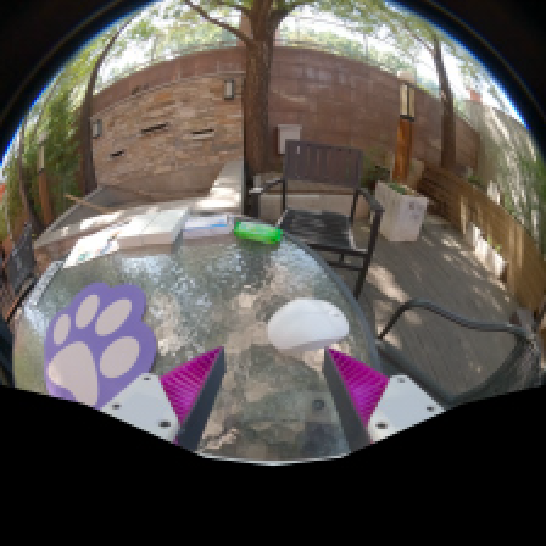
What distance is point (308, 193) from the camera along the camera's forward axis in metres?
2.108

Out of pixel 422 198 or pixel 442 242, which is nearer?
pixel 422 198

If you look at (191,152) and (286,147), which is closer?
(286,147)

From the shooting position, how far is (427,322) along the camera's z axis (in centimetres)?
111.7

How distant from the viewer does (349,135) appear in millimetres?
2740

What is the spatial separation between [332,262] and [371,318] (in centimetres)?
47.6

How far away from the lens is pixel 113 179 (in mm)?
2443

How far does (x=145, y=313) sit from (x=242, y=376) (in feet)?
0.553

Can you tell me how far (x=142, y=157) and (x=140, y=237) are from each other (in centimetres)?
306.7

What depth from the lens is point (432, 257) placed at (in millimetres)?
1731

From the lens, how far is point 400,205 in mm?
1638

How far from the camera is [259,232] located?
0.402 metres

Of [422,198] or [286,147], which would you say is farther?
[422,198]

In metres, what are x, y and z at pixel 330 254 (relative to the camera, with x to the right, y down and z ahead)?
(0.467, -0.144, 1.702)

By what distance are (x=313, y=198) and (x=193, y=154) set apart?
6.021ft

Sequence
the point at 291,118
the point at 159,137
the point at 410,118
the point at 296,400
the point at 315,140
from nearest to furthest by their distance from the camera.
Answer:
the point at 296,400 → the point at 410,118 → the point at 159,137 → the point at 291,118 → the point at 315,140

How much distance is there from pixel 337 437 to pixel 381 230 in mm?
2233

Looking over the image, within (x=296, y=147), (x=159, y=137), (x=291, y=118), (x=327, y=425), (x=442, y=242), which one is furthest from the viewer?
(x=291, y=118)

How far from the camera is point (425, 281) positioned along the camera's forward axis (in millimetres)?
1437

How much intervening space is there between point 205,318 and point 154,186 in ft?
10.806

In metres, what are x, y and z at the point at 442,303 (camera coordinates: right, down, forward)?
(1.307, 0.241, 1.239)

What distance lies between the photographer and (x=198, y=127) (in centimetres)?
229.0

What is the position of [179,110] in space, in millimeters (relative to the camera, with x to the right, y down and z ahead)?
(-1289, -2211, 2045)
